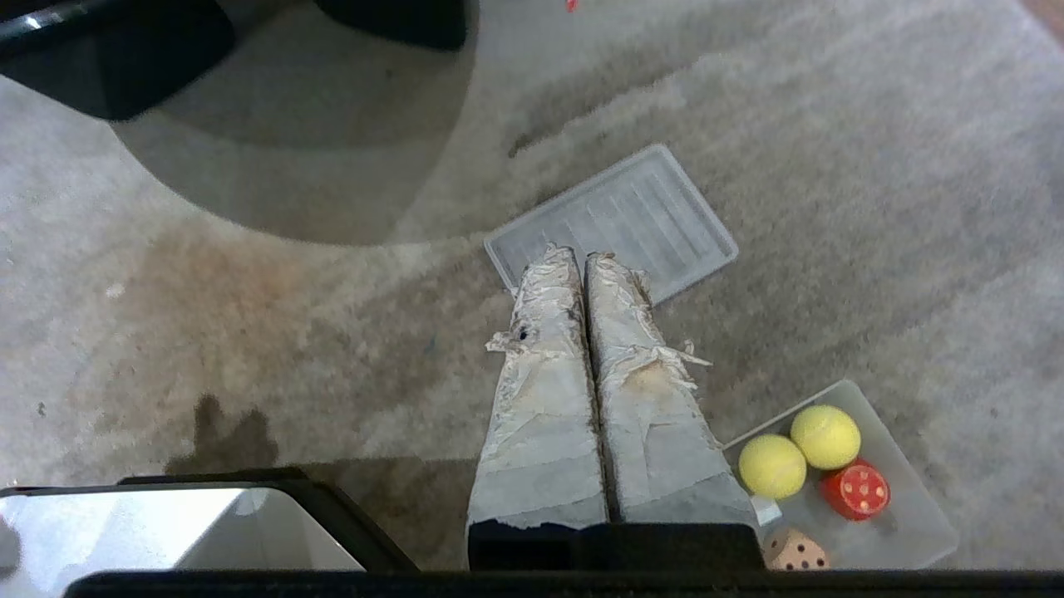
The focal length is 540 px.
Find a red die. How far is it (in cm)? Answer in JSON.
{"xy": [854, 491], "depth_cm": 55.1}
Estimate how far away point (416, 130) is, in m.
0.766
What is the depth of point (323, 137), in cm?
77.7
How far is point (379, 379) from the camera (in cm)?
67.7
